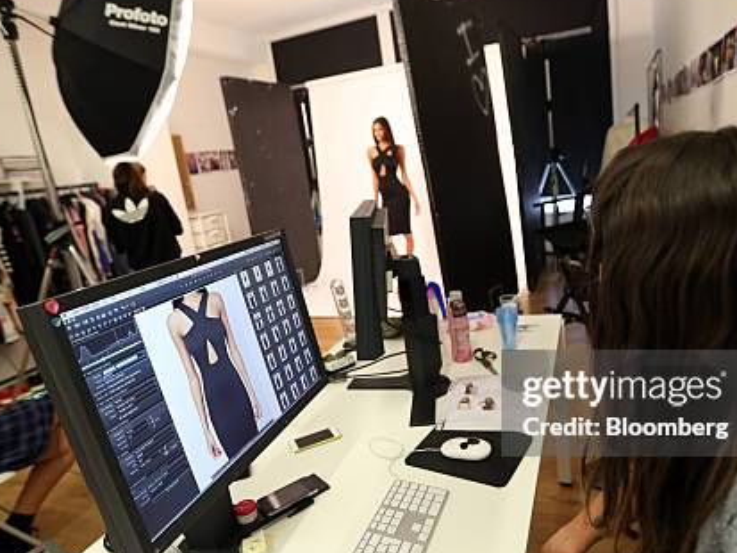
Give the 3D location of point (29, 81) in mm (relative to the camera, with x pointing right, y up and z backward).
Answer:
(-2432, 1405, -3987)

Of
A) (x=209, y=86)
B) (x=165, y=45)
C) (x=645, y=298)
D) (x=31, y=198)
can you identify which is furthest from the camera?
(x=209, y=86)

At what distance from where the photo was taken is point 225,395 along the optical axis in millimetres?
843

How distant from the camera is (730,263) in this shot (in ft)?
1.71

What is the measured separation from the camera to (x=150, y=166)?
4724 millimetres

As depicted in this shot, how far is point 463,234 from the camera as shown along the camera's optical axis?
2806 millimetres

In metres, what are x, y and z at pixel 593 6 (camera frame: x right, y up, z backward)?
(2.16, 2.59, -4.94)

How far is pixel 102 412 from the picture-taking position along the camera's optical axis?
0.64m

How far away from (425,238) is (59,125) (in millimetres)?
2918

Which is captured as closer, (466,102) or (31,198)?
(466,102)

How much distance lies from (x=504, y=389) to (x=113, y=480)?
0.89 m

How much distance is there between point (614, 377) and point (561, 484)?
1551mm

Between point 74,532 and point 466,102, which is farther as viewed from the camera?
point 466,102

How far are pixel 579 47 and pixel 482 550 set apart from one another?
5.39 meters

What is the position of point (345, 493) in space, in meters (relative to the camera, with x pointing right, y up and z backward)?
(-0.04, -0.41, -0.98)

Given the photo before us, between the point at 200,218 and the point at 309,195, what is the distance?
3.72ft

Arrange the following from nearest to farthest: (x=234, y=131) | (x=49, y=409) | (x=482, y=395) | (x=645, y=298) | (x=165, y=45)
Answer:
1. (x=645, y=298)
2. (x=482, y=395)
3. (x=165, y=45)
4. (x=49, y=409)
5. (x=234, y=131)

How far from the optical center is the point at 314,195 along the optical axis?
5791mm

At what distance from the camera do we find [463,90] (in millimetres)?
2934

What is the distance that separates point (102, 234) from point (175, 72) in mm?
2765

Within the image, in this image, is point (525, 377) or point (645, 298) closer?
point (645, 298)

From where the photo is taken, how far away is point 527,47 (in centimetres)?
502

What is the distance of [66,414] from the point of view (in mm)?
620
